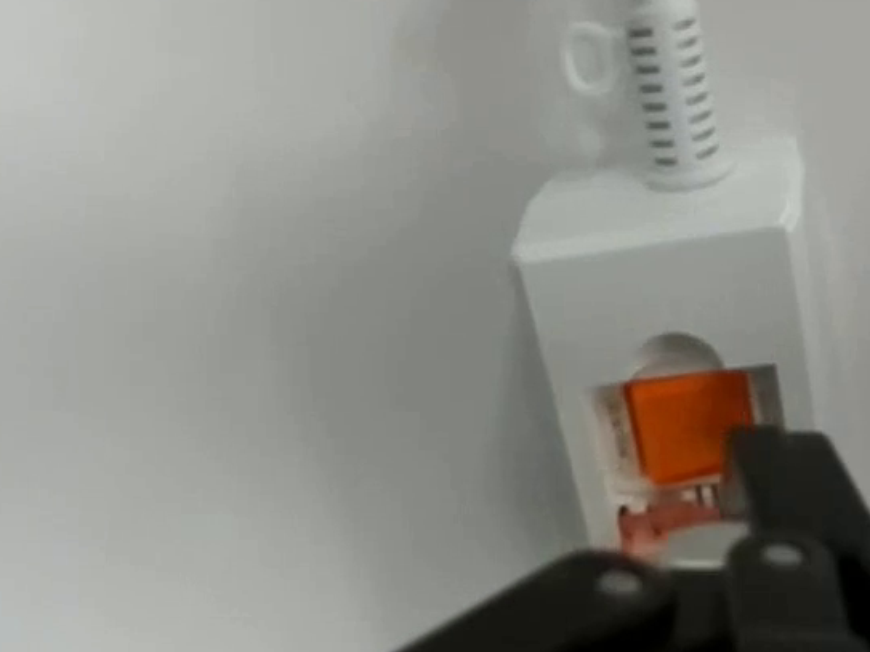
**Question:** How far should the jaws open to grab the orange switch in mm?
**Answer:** 20 mm, roughly.

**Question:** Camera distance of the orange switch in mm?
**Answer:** I'd estimate 200 mm.

